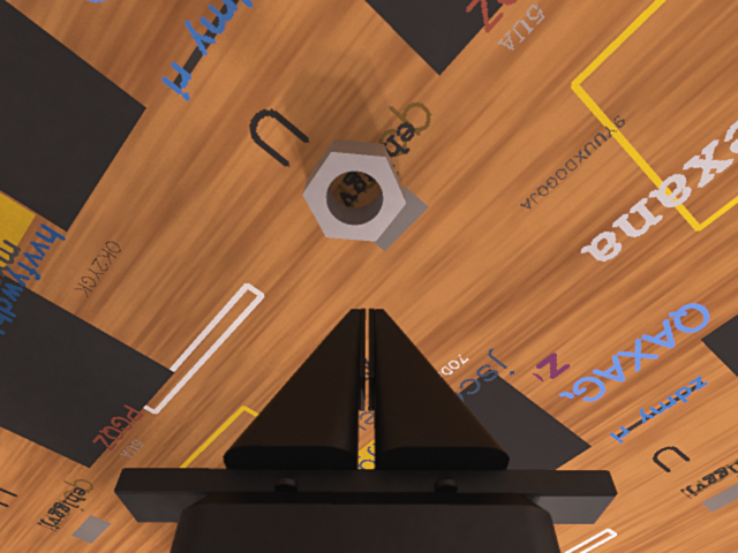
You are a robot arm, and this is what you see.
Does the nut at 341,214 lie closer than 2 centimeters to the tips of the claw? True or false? false
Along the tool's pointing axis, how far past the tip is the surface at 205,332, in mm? 46 millimeters
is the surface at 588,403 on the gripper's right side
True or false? true
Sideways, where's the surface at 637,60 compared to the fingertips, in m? right: 0.093 meters
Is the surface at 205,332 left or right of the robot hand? left
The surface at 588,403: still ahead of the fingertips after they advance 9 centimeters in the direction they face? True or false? false
